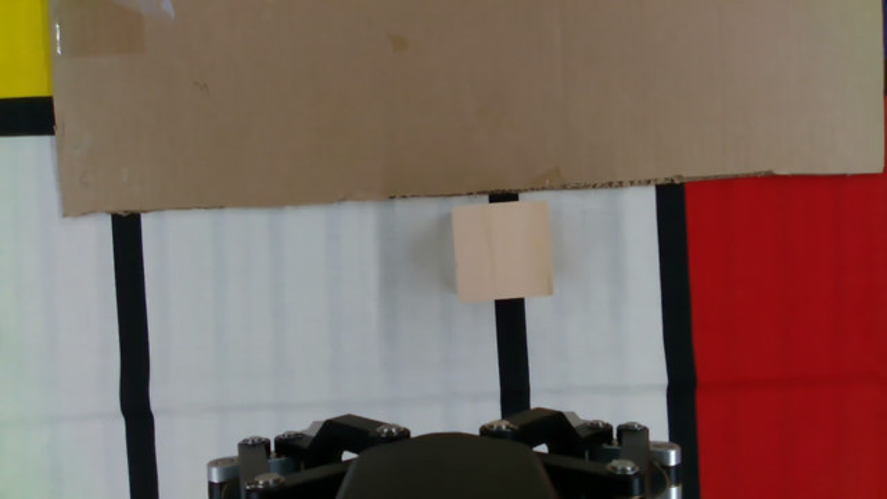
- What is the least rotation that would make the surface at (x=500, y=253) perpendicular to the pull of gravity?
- 2°
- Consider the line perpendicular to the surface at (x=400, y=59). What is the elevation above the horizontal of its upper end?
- 89°
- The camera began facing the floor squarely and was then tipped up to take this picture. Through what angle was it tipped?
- 0°
